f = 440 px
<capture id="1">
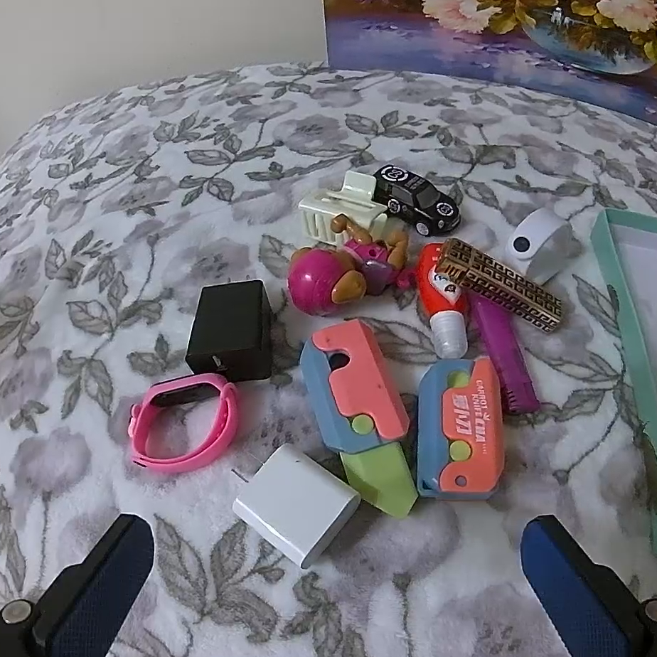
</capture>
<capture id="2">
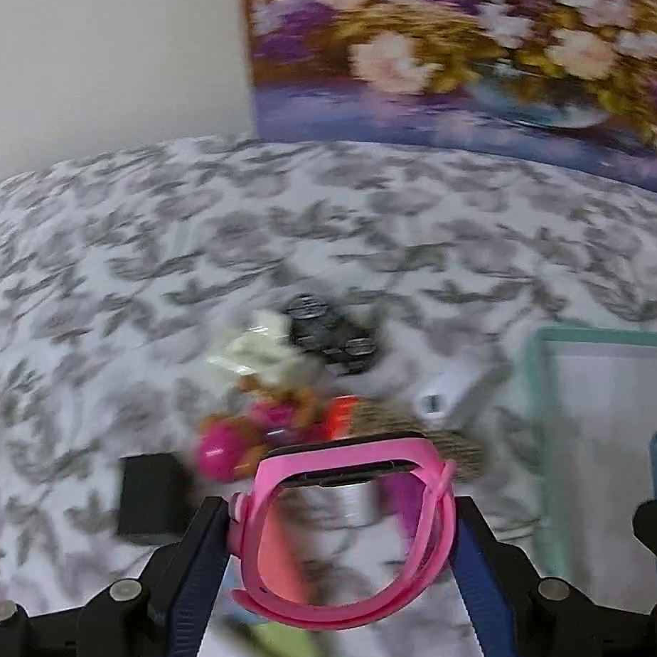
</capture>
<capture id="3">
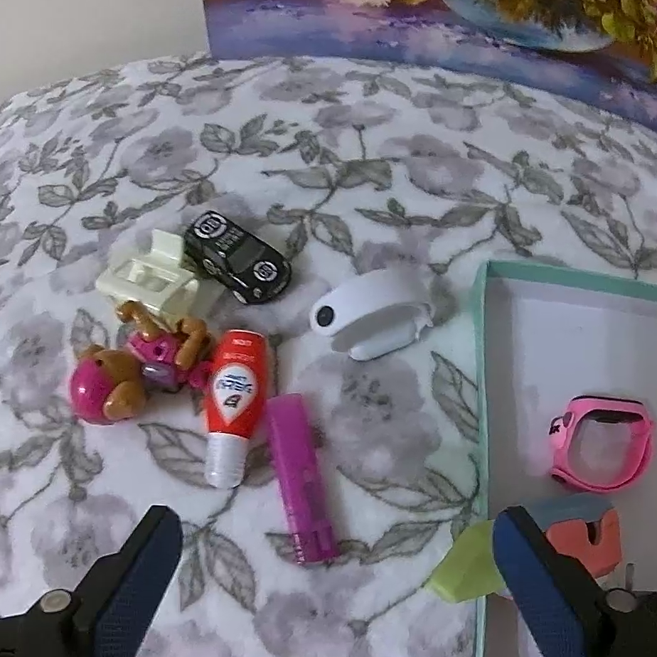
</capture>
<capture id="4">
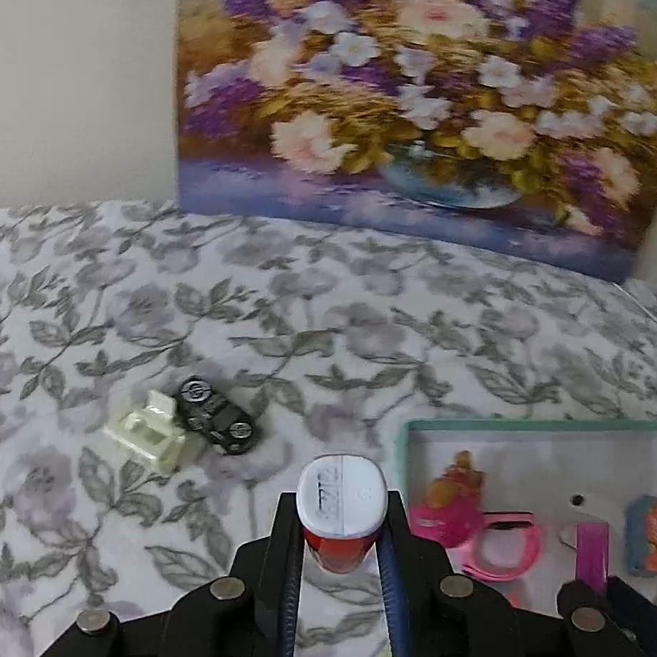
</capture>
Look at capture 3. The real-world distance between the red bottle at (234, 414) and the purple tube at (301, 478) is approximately 0.043m.
